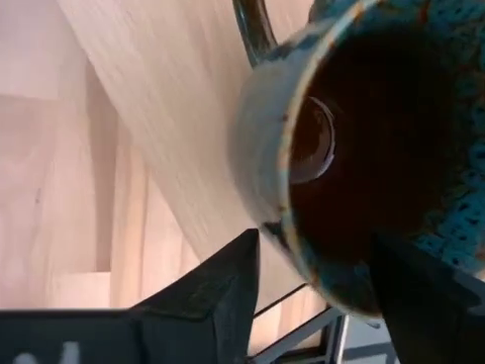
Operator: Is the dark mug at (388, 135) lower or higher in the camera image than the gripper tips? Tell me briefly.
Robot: The dark mug at (388, 135) is higher in the camera image.
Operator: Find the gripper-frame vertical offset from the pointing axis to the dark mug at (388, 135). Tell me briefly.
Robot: Go 0.026 m up.
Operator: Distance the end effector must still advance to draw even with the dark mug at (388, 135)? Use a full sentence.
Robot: The remaining forward travel before the fingers are even with the dark mug at (388, 135) is 0.041 m.
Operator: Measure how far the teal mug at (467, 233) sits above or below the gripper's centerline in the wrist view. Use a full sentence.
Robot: In the eye-in-hand camera, the up/down gap between the gripper's aim and the teal mug at (467, 233) is 0.005 m up.
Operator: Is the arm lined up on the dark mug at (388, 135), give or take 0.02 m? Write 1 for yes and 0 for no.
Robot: 0
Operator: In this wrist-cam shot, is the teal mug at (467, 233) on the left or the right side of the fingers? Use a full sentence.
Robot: The side of the gripper that the teal mug at (467, 233) is on is the right.
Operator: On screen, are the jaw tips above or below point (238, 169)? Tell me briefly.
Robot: The jaw tips appear below point (238, 169) in the photo.
